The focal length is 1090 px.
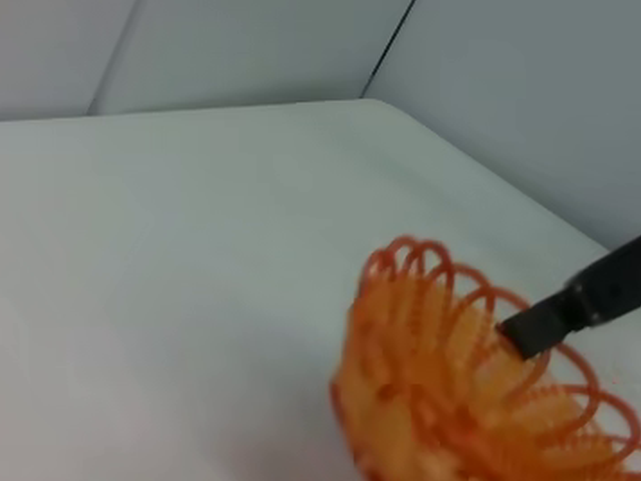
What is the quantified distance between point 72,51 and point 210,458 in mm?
278

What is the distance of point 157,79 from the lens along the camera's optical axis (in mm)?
702

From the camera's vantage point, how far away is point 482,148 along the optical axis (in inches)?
38.10

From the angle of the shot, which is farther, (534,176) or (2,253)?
(534,176)

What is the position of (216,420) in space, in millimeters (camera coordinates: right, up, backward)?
(-44, -76, -463)

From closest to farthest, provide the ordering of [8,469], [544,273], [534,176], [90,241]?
[8,469]
[90,241]
[544,273]
[534,176]

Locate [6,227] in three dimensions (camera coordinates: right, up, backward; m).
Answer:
(-0.149, 0.006, -0.514)

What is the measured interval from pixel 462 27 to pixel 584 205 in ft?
0.613

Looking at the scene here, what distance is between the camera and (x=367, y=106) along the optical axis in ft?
3.161

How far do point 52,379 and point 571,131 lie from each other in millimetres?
600

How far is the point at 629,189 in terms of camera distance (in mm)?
906

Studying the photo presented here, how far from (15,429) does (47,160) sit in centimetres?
22.4

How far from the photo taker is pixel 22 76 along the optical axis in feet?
1.946

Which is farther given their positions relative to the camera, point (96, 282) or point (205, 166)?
point (205, 166)

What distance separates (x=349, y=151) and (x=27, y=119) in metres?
0.285

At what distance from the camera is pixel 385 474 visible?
39.2 cm

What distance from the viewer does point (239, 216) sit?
64.5 centimetres

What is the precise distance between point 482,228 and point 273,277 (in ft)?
0.891

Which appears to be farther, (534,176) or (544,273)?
(534,176)

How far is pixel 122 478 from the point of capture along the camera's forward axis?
1.330 ft

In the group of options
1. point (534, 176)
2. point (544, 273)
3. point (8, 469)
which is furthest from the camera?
point (534, 176)

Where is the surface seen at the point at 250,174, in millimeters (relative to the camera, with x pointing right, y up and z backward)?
(-45, 43, -706)

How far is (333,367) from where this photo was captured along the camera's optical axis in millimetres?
546
